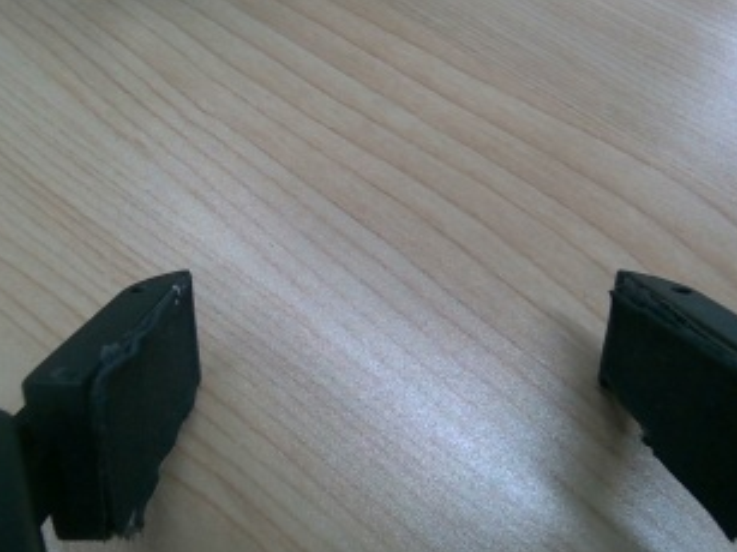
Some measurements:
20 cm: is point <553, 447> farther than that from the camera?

nope

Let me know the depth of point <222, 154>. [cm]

13 cm

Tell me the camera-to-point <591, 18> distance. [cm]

16 cm

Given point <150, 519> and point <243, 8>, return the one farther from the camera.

point <243, 8>

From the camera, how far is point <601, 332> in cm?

11 cm

